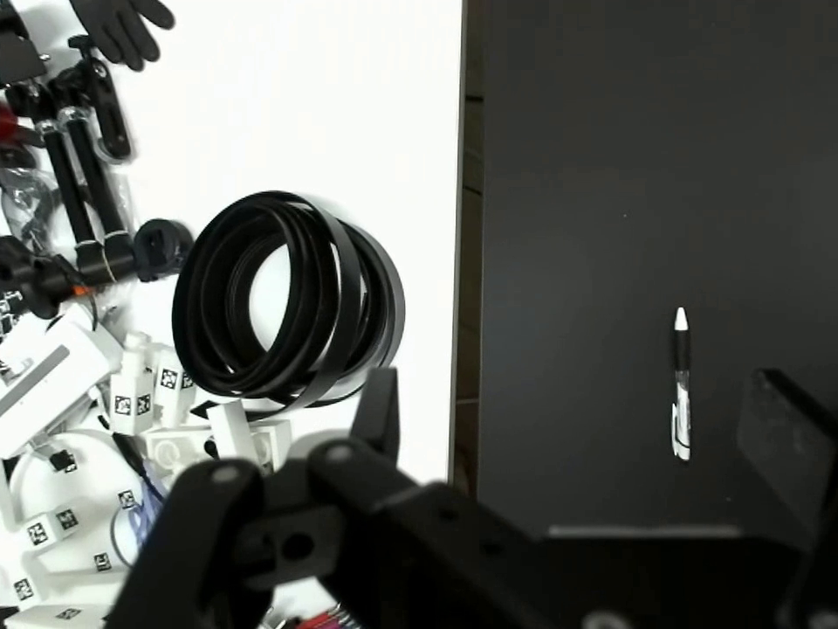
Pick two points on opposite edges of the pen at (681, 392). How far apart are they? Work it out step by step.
Physical span ≈ 13.1 cm
Opposite edges: (681, 307), (681, 459)
Apparent span = 459 − 307 = 152 px
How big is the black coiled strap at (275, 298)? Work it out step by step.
Physical span ≈ 24.3 cm
Opposite edges: (179, 276), (402, 328)
Apparent span = √((402 − 179)² + (328 − 276)²) = 229 px
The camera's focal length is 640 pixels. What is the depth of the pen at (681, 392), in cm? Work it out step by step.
Depth = focal length × physical span ÷ apparent span = 640 × 13.1 ÷ 152 = 55.2 cm
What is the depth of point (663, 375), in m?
0.554
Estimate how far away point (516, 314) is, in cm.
59.0
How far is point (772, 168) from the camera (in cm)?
51.9
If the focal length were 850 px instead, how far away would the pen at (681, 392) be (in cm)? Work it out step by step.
Depth = focal length × physical span ÷ apparent span = 850 × 13.1 ÷ 152 = 73.3 cm
